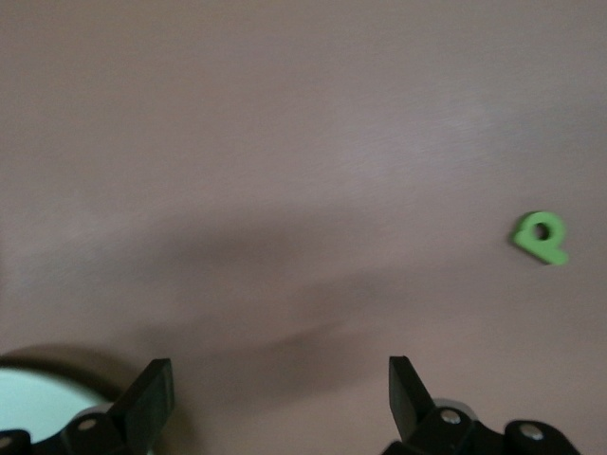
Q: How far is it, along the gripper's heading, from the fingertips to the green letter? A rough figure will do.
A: Only counting the approach direction, the green letter is forward of the fingertip plane by 63mm.
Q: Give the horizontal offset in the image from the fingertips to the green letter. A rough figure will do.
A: For the fingers to line up with the green letter, the hand should shift 155mm to the right.
